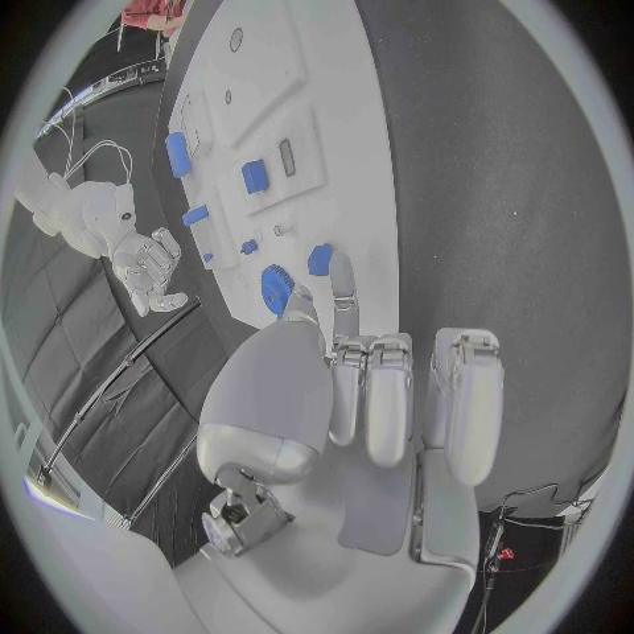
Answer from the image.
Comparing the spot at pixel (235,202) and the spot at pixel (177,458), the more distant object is the spot at pixel (177,458).
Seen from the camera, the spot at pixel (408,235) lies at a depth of 11 centimetres.
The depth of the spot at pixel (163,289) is 23 centimetres.
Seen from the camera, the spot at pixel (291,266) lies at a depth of 20 centimetres.
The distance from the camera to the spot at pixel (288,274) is 21 centimetres.
